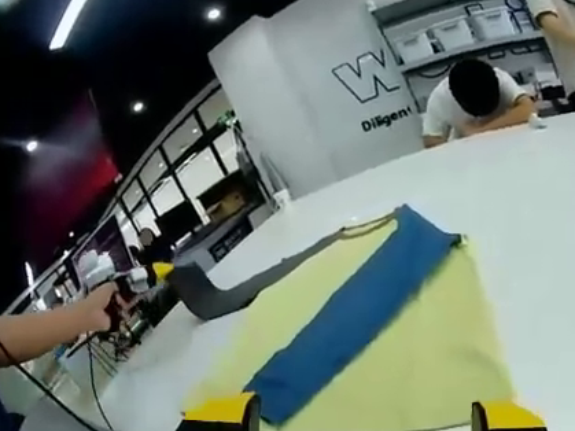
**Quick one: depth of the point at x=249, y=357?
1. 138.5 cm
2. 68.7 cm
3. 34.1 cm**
3

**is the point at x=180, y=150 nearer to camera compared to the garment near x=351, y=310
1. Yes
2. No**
2

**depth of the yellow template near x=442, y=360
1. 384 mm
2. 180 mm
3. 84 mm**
2

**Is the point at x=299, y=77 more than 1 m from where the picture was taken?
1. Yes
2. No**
1

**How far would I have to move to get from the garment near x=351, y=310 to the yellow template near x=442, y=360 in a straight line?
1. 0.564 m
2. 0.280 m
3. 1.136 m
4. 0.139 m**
4

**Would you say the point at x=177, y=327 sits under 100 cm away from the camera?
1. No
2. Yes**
2

